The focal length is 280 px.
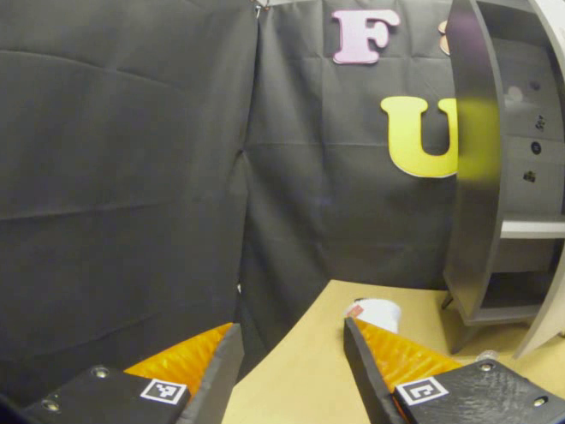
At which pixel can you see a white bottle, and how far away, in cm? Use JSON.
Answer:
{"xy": [376, 313], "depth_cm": 57.4}

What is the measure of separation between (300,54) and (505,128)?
930 millimetres

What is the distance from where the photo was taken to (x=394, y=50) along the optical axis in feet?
2.822

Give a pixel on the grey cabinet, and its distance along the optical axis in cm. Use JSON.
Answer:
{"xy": [474, 157], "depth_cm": 52.1}

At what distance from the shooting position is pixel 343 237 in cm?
100.4

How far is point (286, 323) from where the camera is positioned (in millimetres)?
1169

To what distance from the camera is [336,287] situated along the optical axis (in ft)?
3.185

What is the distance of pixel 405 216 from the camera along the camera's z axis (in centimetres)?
90.0

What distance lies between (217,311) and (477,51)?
4.022 feet

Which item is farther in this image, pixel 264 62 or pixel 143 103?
pixel 264 62

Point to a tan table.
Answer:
[303,405]

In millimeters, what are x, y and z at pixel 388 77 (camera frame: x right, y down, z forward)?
(409, -582, 878)

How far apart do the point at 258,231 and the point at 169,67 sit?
77.1 cm

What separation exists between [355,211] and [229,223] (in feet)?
1.544

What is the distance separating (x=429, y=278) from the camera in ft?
2.940

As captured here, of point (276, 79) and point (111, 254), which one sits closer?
point (111, 254)

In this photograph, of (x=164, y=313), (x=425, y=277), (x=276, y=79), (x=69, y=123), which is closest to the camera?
(x=69, y=123)

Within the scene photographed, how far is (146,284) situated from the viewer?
713 mm

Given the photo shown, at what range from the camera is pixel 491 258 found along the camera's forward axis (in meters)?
0.406

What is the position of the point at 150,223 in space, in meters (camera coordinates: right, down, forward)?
(-0.379, 0.043, 0.721)
